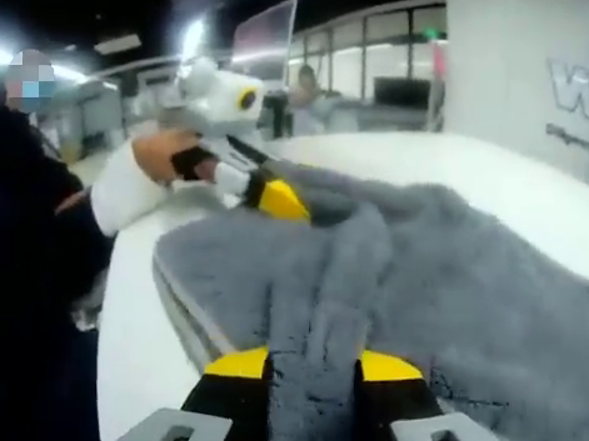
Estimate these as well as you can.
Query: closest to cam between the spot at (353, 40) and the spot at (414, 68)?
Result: spot at (414, 68)
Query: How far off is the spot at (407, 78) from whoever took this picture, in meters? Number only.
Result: 3.33
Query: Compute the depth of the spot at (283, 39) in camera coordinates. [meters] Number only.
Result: 0.53
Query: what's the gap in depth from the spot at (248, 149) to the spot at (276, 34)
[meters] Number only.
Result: 0.27
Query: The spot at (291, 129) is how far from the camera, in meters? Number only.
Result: 2.83
